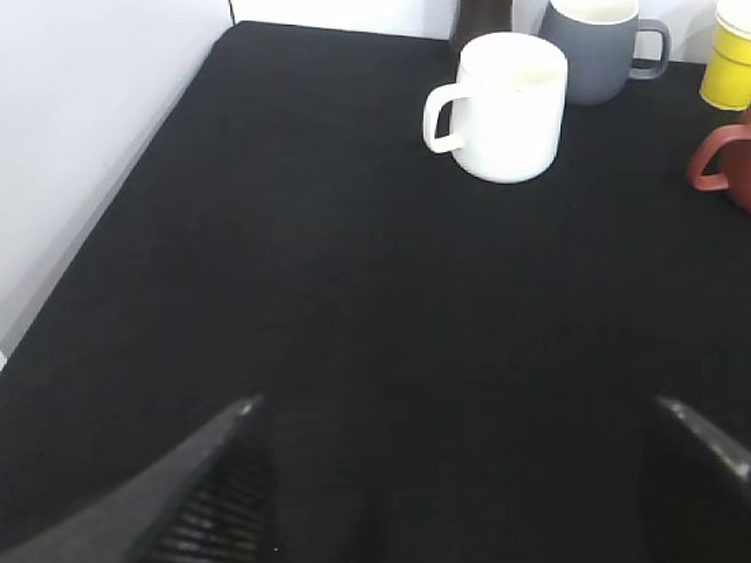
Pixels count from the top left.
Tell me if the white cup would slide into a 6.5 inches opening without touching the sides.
yes

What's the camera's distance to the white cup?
18.2 inches

